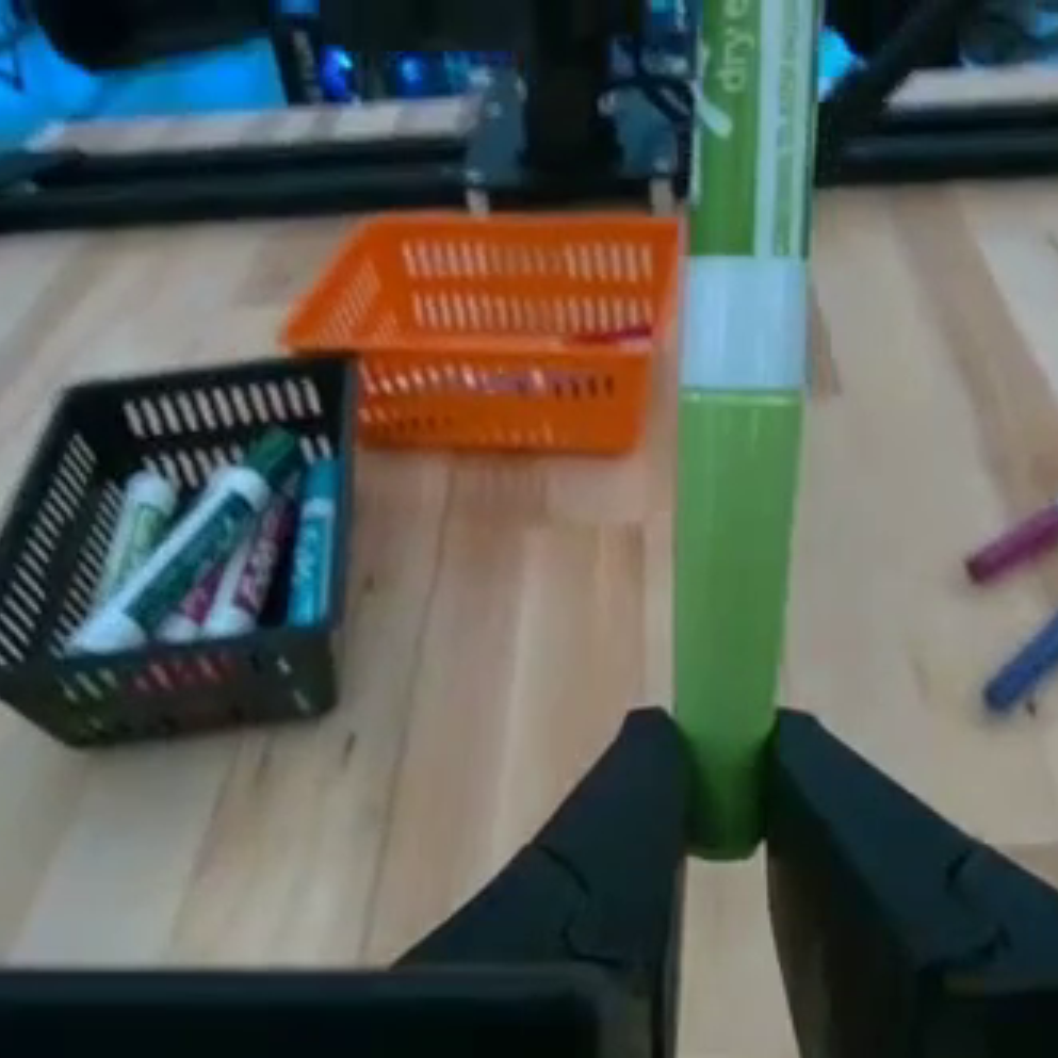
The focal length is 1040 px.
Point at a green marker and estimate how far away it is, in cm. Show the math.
Position in the image: (743, 417)
Edge pixels: (680, 427), (805, 431)
Size in the image = sqrt((805 - 680)^2 + (431 - 427)^2) = 125 px
True size ≈ 1.1 cm
Distance from the camera = focal length * true size / size in the image = 1040 * 1.1 / 125 = 9.2 cm
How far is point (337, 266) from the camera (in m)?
0.445
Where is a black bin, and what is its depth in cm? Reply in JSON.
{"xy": [177, 548], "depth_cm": 34.7}
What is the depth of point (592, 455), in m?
0.432
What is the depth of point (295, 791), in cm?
31.5
